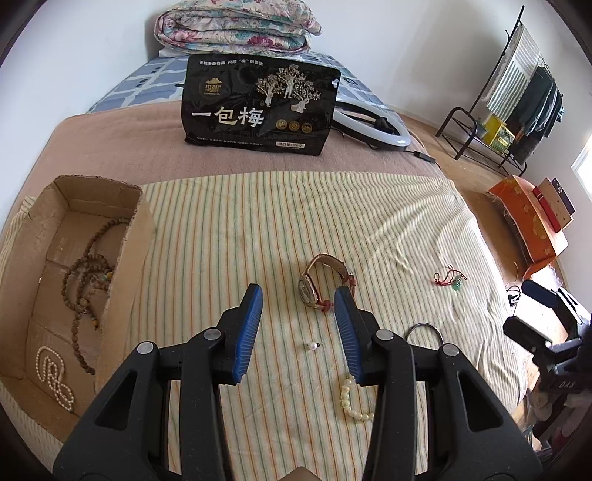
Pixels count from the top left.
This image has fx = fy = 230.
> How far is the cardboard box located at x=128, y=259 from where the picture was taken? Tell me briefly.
Its depth is about 15.7 centimetres.
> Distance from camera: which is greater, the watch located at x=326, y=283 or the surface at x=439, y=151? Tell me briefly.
The surface at x=439, y=151 sits farther back.
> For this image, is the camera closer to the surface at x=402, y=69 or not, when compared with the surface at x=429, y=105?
yes
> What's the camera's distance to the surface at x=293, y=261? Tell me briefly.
It's 24.8 centimetres away.
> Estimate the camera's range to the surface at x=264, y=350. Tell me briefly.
Maybe 18.8 centimetres.
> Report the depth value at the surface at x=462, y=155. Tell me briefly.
That's 154.5 centimetres.
